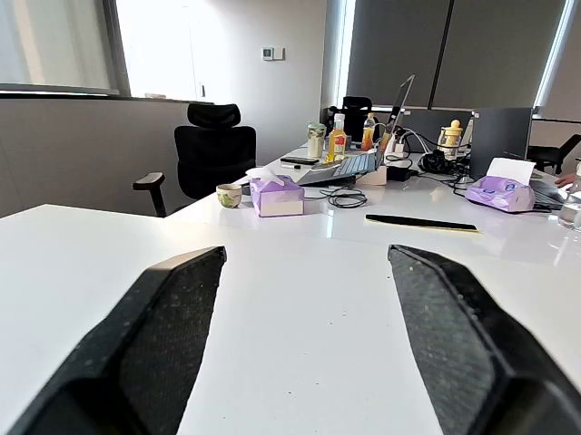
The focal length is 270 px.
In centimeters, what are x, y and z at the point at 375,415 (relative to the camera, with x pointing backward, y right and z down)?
(-20.2, 5.5, 13.2)

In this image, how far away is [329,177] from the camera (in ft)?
2.55

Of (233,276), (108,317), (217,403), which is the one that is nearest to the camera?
(108,317)

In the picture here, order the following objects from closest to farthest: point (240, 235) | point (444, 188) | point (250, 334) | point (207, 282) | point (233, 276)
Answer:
point (207, 282), point (250, 334), point (233, 276), point (240, 235), point (444, 188)

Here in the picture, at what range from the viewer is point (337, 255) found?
42.8cm

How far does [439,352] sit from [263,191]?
0.50 m

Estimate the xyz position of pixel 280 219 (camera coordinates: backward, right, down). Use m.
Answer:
(-0.551, -0.040, -0.031)

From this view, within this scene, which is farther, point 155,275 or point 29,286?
point 29,286

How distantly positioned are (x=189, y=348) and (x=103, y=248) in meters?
0.43

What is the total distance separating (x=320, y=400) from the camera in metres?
0.21

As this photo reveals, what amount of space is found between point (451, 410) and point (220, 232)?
0.46 m

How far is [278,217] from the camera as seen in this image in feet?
1.84

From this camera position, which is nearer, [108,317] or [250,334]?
[108,317]

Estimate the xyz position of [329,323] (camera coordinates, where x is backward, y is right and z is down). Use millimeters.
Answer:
(-287, 31, 93)

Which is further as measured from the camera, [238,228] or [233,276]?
[238,228]

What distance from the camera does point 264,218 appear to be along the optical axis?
1.814 feet

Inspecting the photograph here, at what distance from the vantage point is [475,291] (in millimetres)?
62

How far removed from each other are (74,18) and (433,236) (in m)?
1.74

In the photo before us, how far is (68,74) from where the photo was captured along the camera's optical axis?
122.0 centimetres

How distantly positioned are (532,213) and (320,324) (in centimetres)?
67.4

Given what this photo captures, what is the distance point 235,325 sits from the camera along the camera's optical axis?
278 millimetres

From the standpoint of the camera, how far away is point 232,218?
0.55 metres

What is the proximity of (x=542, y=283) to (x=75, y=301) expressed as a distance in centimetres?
58.5
